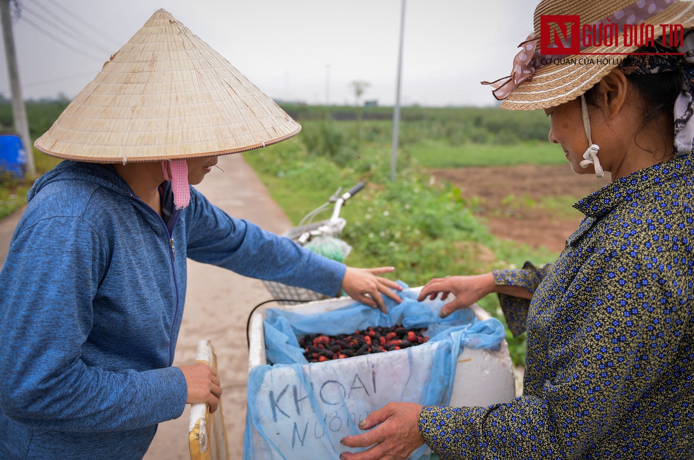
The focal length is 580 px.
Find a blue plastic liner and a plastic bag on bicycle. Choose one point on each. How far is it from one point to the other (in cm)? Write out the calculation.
Blue plastic liner: pixel (372, 316), depth ≈ 119.4 cm
Plastic bag on bicycle: pixel (329, 247), depth ≈ 140.2 cm
Offset in the image plane ≈ 16.5 cm
Depth offset = 140.2 - 119.4 = 20.8 cm
Distance = √(offset in the image plane² + depth offset²) = √(16.5² + 20.8²) = 26.5 cm
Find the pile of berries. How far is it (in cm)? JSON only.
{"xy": [359, 342], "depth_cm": 111.3}
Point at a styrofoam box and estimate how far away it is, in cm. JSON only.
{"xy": [469, 373], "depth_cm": 101.4}
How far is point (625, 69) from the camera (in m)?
0.740
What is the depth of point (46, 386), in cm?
70.9
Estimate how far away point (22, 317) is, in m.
0.696
